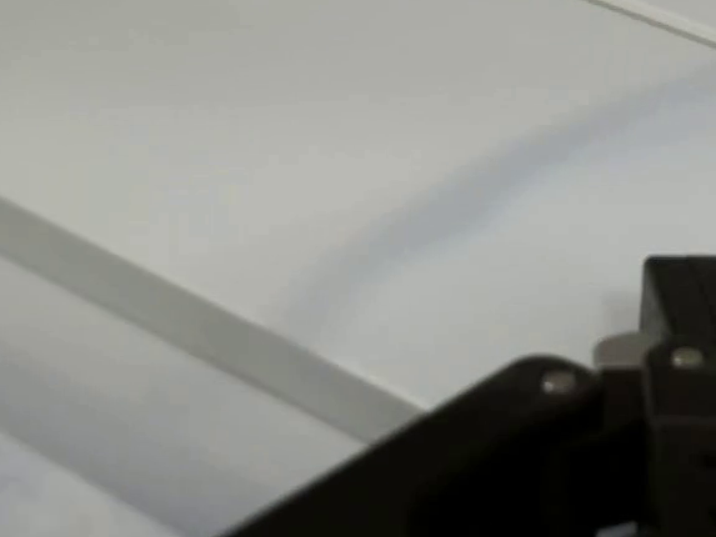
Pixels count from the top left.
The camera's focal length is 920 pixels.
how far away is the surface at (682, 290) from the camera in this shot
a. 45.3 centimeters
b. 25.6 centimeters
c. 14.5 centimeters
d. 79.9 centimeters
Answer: c.
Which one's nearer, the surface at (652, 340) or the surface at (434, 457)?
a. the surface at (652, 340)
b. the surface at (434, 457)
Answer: b.
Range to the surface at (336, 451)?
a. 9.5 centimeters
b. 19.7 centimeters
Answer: b.
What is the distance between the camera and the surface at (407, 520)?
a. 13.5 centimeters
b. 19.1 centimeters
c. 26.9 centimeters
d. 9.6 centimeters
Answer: d.
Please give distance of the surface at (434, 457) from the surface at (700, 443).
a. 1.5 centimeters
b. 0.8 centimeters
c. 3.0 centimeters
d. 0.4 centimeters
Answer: c.
